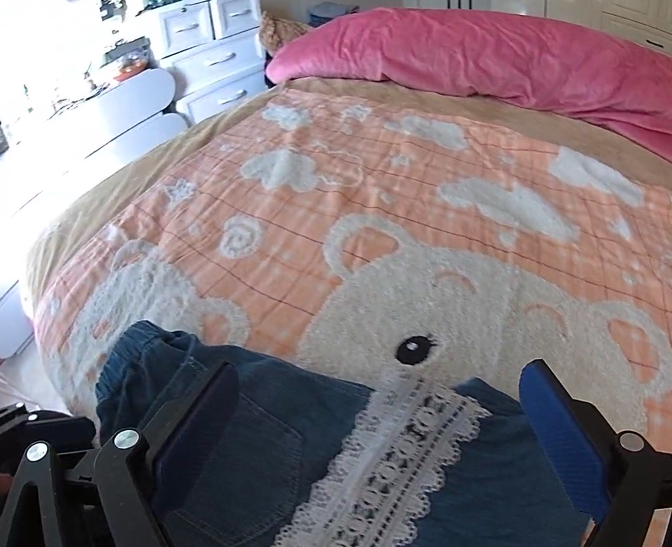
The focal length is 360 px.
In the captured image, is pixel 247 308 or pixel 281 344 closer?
pixel 281 344

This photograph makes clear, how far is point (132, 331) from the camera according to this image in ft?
0.830

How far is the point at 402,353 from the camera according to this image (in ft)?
0.921

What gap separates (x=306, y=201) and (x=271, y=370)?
248 mm

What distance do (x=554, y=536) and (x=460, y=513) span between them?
0.219ft

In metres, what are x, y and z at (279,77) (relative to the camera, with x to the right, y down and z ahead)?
(-0.176, -0.556, 0.921)

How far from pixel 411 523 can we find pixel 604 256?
32.4 centimetres

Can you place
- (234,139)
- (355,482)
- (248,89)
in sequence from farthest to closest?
(248,89) > (234,139) > (355,482)

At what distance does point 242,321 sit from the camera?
32.3 centimetres

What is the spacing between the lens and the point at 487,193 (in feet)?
1.343

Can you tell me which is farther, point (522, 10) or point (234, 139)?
point (522, 10)

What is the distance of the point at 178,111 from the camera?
1272 millimetres

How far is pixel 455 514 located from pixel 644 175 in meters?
0.580

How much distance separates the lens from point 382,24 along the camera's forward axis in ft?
2.362

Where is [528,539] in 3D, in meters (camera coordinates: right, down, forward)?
(0.112, 0.165, 0.153)

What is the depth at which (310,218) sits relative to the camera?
0.410 m

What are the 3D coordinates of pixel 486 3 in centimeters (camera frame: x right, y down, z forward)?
(121.1, -231.8, 225.1)

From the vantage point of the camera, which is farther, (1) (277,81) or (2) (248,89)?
(2) (248,89)

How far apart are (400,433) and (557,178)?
0.405 m

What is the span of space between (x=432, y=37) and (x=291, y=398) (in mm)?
774

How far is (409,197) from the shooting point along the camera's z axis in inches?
16.60

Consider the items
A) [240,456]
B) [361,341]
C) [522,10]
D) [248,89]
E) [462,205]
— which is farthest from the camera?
[522,10]

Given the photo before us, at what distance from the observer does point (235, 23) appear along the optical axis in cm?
127.4
